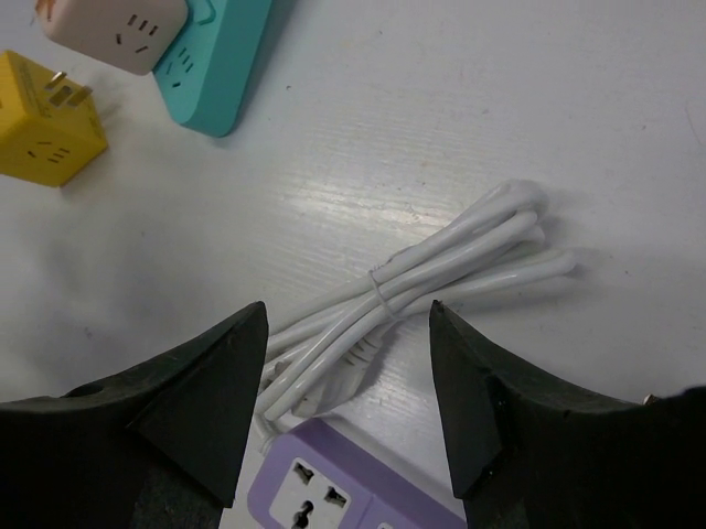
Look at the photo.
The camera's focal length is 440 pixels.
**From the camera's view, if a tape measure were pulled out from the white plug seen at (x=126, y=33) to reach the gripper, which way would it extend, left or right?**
Right

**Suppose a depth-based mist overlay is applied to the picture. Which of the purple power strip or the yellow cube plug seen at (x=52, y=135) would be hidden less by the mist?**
The purple power strip

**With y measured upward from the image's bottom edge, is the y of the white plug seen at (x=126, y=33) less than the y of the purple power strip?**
No

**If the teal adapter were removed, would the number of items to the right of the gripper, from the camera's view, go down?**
No

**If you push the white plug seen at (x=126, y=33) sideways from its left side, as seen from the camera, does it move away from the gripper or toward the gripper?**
Toward the gripper

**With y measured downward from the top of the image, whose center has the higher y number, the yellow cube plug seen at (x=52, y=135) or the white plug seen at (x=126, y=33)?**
The yellow cube plug

